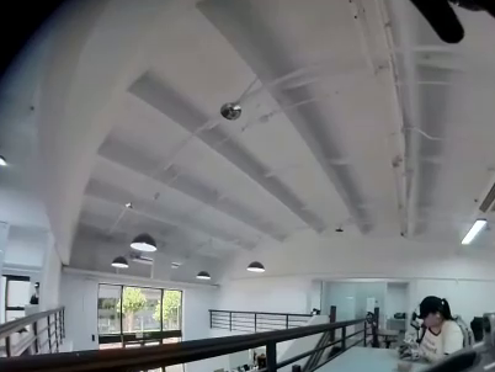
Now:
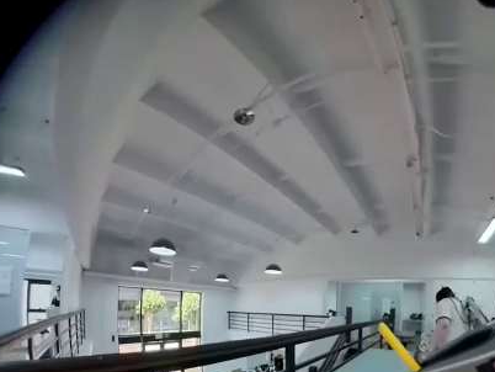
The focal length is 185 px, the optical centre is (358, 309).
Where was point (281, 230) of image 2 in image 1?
[265, 228]
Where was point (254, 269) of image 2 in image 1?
[236, 266]
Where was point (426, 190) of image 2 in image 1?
[411, 190]
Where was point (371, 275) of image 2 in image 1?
[355, 274]
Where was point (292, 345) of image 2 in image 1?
[273, 343]
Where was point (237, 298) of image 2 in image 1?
[219, 296]
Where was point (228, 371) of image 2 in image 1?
[210, 371]
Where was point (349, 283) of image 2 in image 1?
[333, 282]
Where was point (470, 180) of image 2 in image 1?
[455, 182]
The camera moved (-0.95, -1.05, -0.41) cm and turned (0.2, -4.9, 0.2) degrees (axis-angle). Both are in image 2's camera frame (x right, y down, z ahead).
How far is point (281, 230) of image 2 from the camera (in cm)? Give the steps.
Same point in image 1: (265, 228)
Lens distortion: too large to triangulate
Estimated depth ≈ 526.0 cm
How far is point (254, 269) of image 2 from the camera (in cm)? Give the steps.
Same point in image 1: (236, 266)
Lens distortion: too large to triangulate
Estimated depth ≈ 671.0 cm
